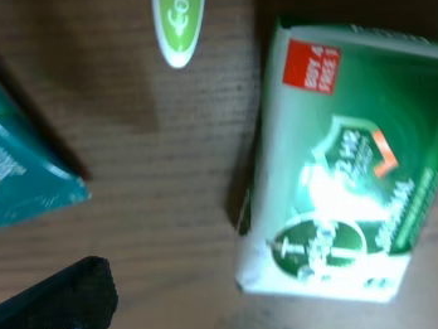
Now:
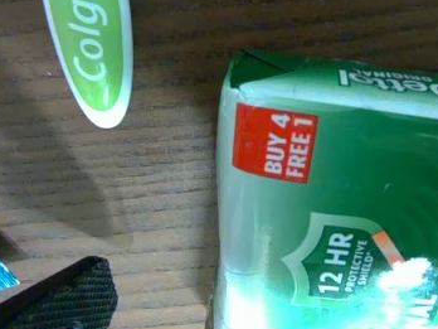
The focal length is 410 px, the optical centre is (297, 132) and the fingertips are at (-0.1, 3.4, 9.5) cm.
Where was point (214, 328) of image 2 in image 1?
[252, 217]
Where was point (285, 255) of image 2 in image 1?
[313, 148]
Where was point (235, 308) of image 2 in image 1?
[273, 192]
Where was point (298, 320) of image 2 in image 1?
[318, 201]
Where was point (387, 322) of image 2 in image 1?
[379, 202]
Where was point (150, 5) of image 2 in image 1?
out of view
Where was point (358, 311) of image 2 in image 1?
[360, 194]
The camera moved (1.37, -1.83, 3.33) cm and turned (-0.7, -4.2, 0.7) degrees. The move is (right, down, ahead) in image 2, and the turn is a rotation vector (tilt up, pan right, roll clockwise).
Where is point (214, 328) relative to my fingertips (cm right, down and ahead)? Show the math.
Same point in image 1: (252, 217)
Lens distortion: small
Corrected for the turn = (252, 217) rotated by (0.7, 4.2, -0.7) degrees = (283, 212)
Disparity in y = 212 − 328 = -116 px
Pixels from centre = 212 − 132 = 80 px
Depth = (focal length × move down − pixels from centre × move ahead) ÷ disparity = (410 × (-1.83) − 80 × 3.33) ÷ (-116) = (-750.3 − 266.4) ÷ (-116) = -1016.7 ÷ (-116) = 8.8 cm
Right of the camera = (x − centre x) × depth ÷ focal length = (214 − 297) × 8.8 ÷ 410 = -1.8 cm
Down from the camera = (y − centre y) × depth ÷ focal length = (328 − 132) × 8.8 ÷ 410 = 4.2 cm
From the fingertips = (right, down, depth) − fingertips = (-1.8, 4.2, 8.8) − (-0.1, 3.4, 9.5) = (-1.7, 0.8, -0.7) cm
If I closed now, would that point be between the fingertips? yes
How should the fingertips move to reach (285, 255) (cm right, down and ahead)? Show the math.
Same point in image 1: (313, 148)
Lens distortion: small
Corrected for the turn = (313, 148) rotated by (0.7, 4.2, -0.7) degrees = (343, 143)
Disparity in y = 143 − 255 = -112 px
Pixels from centre = 143 − 132 = 11 px
Depth = (focal length × move down − pixels from centre × move ahead) ÷ disparity = (410 × (-1.83) − 11 × 3.33) ÷ (-112) = (-750.3 − 36.63) ÷ (-112) = -786.93 ÷ (-112) = 7.0 cm
Right of the camera = (x − centre x) × depth ÷ focal length = (285 − 297) × 7.0 ÷ 410 = -0.2 cm
Down from the camera = (y − centre y) × depth ÷ focal length = (255 − 132) × 7.0 ÷ 410 = 2.1 cm
From the fingertips = (right, down, depth) − fingertips = (-0.2, 2.1, 7.0) − (-0.1, 3.4, 9.5) = (-0.1, -1.3, -2.5) cm
If I closed now, would that point be between the fingertips? no
